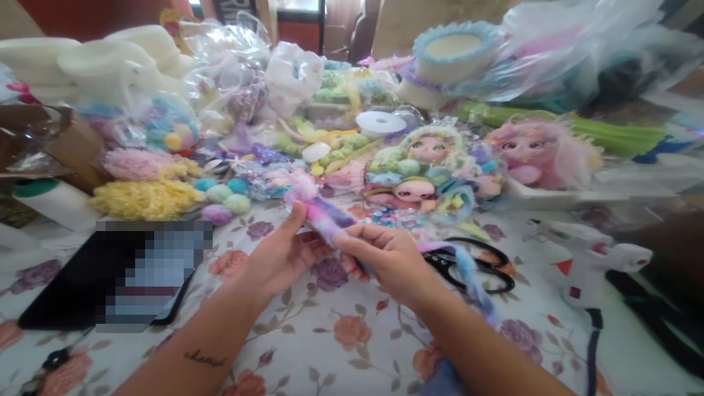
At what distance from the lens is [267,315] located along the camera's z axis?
0.24m

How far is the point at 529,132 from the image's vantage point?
0.38m

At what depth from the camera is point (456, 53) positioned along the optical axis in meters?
0.45

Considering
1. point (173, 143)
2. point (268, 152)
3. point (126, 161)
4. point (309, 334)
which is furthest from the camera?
point (268, 152)

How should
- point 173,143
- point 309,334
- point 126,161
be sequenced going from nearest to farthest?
point 309,334 → point 126,161 → point 173,143

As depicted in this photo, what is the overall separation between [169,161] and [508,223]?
54.8 cm

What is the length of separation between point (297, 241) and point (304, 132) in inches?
10.63

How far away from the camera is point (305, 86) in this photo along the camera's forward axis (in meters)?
0.47

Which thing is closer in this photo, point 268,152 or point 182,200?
point 182,200

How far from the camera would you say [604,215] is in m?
0.41

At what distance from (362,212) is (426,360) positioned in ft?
0.80

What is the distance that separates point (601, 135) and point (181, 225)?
28.64 inches

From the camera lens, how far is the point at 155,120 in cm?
32.9

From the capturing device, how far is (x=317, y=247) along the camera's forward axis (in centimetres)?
28.2

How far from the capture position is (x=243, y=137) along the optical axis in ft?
1.37

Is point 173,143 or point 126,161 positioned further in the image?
point 173,143

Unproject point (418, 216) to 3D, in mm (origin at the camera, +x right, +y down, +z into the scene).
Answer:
(99, 37, 373)

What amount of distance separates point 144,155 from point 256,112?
0.26 metres

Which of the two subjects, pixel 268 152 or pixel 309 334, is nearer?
pixel 309 334

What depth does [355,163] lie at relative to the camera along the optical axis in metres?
0.40

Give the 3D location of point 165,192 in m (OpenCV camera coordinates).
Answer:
(-0.243, -0.010, 0.287)

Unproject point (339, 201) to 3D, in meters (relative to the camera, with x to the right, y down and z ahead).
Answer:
(-0.022, 0.009, 0.390)

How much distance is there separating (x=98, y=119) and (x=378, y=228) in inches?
17.19
